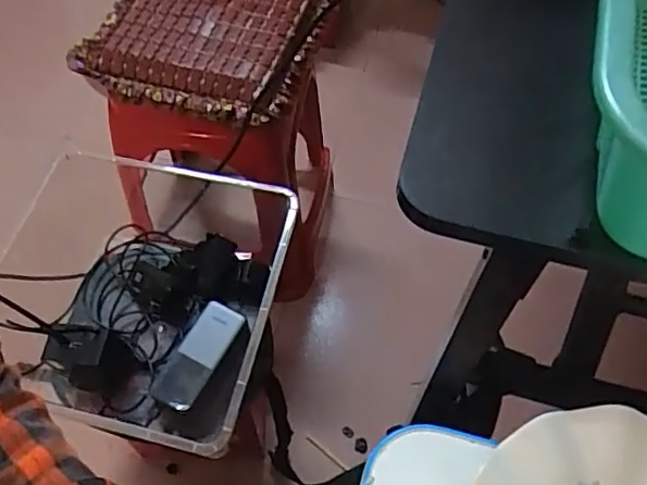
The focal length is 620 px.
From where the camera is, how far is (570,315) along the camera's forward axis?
52.3cm

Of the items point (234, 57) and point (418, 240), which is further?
point (418, 240)

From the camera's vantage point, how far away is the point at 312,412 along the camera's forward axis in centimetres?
107.3

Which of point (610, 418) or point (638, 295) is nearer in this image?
point (610, 418)

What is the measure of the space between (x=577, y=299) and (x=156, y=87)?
23.05 inches

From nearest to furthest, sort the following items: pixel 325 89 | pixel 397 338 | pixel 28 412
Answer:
1. pixel 28 412
2. pixel 397 338
3. pixel 325 89

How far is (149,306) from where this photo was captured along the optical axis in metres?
0.78

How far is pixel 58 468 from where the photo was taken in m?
0.35

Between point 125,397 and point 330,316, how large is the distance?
0.55 m

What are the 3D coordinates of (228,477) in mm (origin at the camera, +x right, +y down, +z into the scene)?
(-154, 381, 995)

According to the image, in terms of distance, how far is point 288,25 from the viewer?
2.895ft

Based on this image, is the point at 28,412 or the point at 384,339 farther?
the point at 384,339

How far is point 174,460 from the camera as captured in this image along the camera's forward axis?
1.01 meters

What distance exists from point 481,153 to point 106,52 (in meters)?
0.64

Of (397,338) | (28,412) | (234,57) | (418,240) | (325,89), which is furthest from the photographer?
(325,89)

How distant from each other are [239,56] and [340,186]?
54.7 centimetres

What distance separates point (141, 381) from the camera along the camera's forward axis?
0.71m

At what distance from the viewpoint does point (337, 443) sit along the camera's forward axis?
1.03 meters

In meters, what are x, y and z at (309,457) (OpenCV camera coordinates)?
(-0.024, 0.354, 1.020)

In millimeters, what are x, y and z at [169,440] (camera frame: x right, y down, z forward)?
(-139, 179, 551)

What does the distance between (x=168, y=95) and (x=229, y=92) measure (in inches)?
3.37

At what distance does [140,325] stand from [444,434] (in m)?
0.48

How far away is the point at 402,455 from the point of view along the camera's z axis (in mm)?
379
